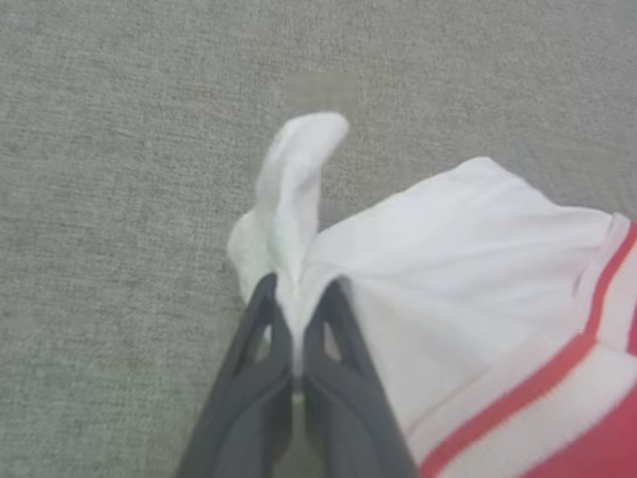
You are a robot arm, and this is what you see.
Which has more distance from the camera: the spot at (156,227) or the spot at (338,59)? Answer in a sentence.
In this photo, of the spot at (338,59) and the spot at (156,227), the more distant one is the spot at (338,59).
Which of the spot at (312,67) or the spot at (157,371) is the shorter distance from the camera? Answer in a sentence.
For the spot at (312,67) versus the spot at (157,371), closer to the camera is the spot at (157,371).
Which one is closer to the lens, the spot at (78,186) or the spot at (462,15), in this image? Answer in a sentence.
From the camera's viewpoint, the closer of the spot at (78,186) and the spot at (462,15) is the spot at (78,186).
Estimate the true distance between the spot at (312,67) and the spot at (156,227). A rough figure will do. Answer in a sentence.
Going straight from the spot at (312,67) to the spot at (156,227) covers 8 centimeters.
dist the spot at (462,15) to the spot at (78,186)? A rough figure will do. Answer in a sentence.
The vector from the spot at (462,15) to the spot at (78,186) has a length of 17 centimeters.
At what distance from the camera does the spot at (635,65) appear? A rough figure will do. Answer in a sentence.
From the viewpoint of this photo, the spot at (635,65) is 25 centimeters away.
